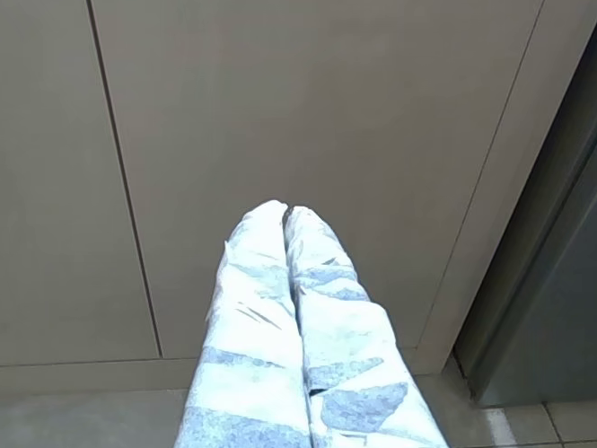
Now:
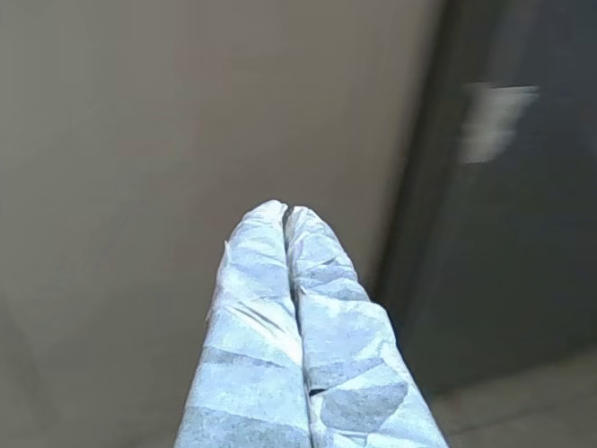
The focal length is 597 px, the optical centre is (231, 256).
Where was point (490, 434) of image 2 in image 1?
out of view
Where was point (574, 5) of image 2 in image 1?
out of view
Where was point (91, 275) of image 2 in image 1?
[220, 220]
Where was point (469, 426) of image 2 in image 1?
[562, 438]
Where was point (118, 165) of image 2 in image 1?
[266, 118]
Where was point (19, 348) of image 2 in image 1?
[143, 279]
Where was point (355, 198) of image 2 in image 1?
[484, 183]
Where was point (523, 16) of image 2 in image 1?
out of view
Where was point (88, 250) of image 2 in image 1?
[222, 195]
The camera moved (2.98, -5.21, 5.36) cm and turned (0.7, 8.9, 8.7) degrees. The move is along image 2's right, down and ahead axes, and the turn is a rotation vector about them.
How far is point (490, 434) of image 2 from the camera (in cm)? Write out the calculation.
In image 1: out of view, so can't triangulate
Depth ≈ 111.2 cm
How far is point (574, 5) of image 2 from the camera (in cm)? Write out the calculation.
In image 1: out of view, so can't triangulate
Depth ≈ 55.8 cm
